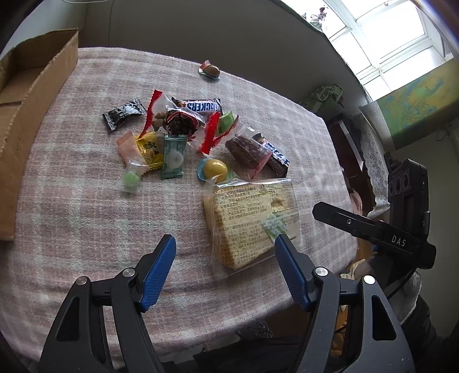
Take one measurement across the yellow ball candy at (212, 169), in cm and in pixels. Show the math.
Real span ~ 2.7 cm
Edge pixels: (204, 166), (226, 174)
Span in the image = sqrt((226 - 204)**2 + (174 - 166)**2) = 23 px
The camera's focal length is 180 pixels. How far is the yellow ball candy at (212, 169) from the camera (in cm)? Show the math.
Depth = focal length * real span / span in the image = 180 * 2.7 / 23 = 21.1 cm
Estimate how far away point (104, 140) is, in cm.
15.1
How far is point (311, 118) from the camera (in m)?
0.416
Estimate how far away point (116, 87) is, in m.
0.168
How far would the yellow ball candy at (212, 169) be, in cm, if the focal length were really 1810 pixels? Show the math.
Depth = focal length * real span / span in the image = 1810 * 2.7 / 23 = 212.5 cm
